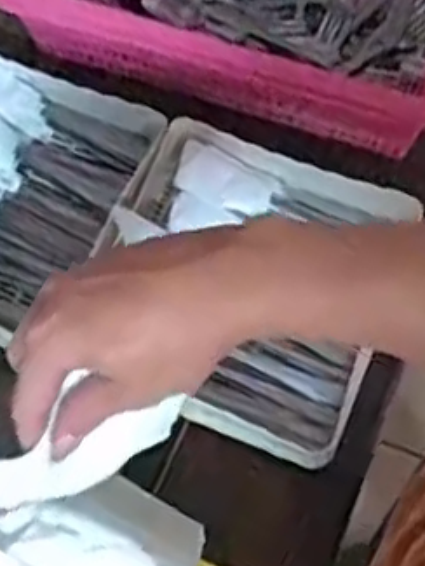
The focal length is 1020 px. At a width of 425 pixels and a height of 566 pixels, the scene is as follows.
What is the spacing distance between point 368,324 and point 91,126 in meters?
0.471

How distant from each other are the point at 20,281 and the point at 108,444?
254 millimetres

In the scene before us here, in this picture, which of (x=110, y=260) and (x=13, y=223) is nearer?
(x=110, y=260)

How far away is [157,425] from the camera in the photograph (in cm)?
59.2

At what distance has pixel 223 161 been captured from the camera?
0.793 metres

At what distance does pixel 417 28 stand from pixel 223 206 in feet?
0.788

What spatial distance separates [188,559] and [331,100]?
1.146ft

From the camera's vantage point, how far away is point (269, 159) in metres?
0.807

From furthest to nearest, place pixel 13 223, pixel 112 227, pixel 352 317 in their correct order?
pixel 13 223 → pixel 112 227 → pixel 352 317

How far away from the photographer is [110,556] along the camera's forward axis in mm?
707

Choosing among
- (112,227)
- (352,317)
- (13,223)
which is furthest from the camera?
(13,223)

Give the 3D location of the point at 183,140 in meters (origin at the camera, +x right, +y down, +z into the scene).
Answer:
(-0.022, -0.111, 0.785)

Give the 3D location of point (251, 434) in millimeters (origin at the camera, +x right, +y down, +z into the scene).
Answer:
(28, 108, 742)

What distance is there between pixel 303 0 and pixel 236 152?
168mm

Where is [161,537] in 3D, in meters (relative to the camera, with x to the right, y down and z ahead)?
(-0.034, 0.168, 0.699)

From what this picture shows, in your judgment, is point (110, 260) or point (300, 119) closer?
point (110, 260)

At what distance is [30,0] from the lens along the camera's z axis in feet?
2.598

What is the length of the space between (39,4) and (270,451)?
38.6 centimetres

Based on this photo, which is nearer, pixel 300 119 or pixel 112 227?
pixel 112 227

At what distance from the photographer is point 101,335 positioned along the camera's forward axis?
0.460 m

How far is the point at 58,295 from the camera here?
47.8cm

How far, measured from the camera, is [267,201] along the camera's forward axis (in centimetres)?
79.9

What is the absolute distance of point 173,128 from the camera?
78.3 cm
